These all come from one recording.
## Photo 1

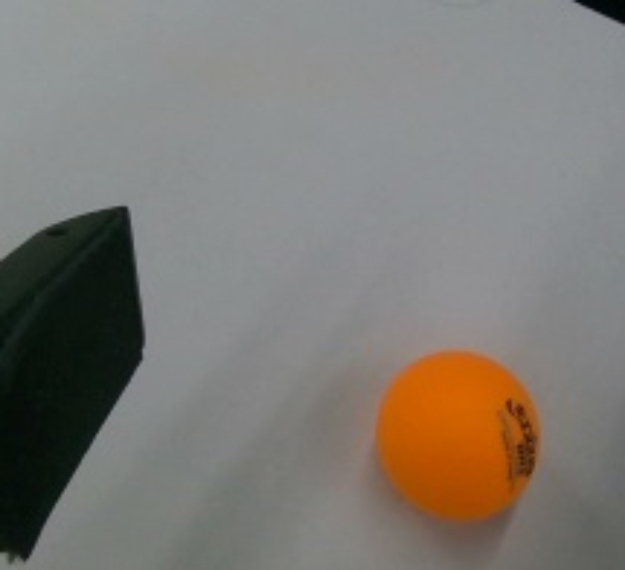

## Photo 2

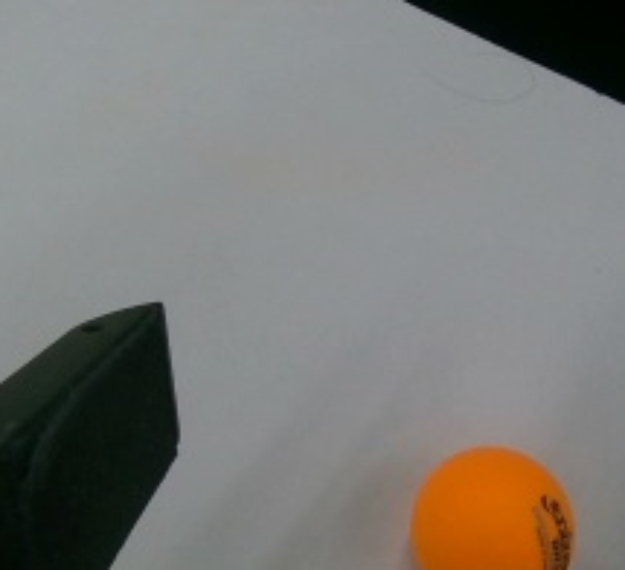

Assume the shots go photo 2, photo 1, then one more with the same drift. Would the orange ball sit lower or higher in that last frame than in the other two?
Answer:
higher
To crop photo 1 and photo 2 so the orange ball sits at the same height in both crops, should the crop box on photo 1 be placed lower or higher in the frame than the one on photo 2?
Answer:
higher
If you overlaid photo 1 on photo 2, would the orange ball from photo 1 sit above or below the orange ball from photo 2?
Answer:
above
